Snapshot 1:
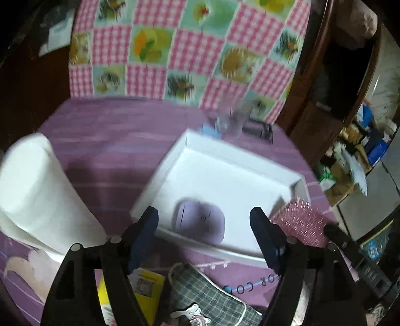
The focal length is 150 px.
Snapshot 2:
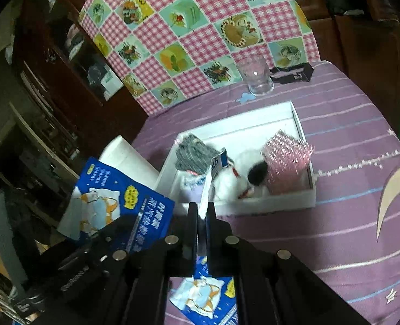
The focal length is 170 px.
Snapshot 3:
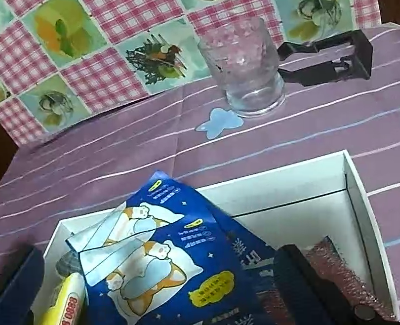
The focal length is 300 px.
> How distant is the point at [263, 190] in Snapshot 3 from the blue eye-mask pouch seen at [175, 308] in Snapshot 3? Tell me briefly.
About 4.4 in apart.
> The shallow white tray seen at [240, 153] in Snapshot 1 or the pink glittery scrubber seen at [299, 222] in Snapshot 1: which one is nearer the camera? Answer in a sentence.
The pink glittery scrubber is closer.
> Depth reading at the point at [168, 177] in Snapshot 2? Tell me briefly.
About 13.6 in from the camera.
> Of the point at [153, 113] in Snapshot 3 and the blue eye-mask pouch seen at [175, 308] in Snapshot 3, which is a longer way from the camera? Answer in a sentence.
The point at [153, 113] in Snapshot 3 is deeper.
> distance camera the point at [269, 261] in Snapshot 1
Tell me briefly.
2.7 in.
